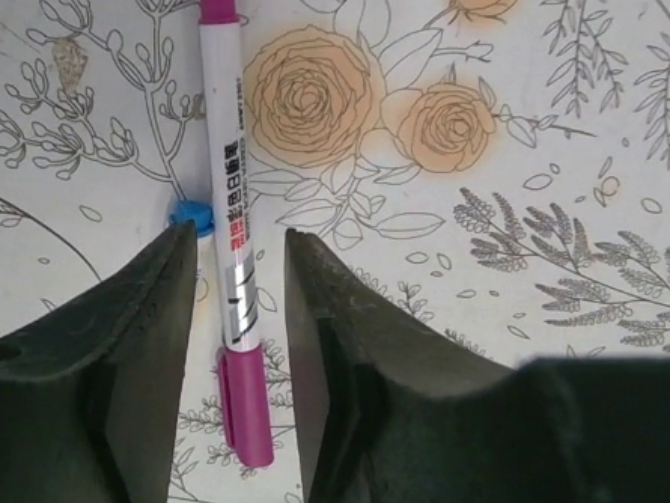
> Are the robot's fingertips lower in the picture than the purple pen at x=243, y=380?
No.
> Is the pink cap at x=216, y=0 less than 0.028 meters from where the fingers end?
No.
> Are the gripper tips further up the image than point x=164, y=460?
Yes.
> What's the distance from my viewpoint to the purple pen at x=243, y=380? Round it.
I'd estimate 0.19 meters.
